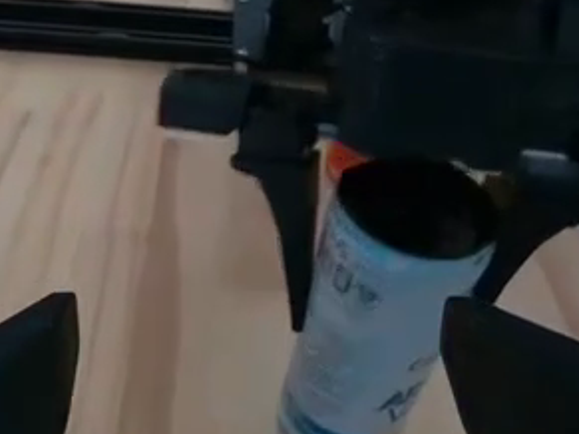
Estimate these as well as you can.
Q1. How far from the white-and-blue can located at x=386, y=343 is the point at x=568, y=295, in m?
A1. ~0.263m

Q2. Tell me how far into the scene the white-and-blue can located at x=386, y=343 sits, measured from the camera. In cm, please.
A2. 23.7cm or so.

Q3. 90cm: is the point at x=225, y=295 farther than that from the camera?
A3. no

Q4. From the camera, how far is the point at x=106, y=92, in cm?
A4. Estimated at 55.1cm.

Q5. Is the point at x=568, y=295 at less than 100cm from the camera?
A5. yes

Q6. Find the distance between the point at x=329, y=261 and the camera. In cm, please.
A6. It's roughly 23.7cm from the lens.

